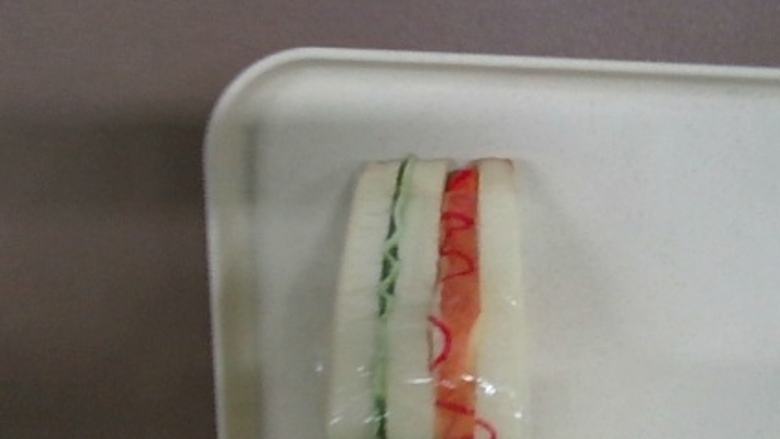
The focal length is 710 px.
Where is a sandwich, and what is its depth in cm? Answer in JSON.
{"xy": [419, 414], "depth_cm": 16.0}
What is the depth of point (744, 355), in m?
0.250
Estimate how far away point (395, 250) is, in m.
0.182
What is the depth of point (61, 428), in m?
0.252
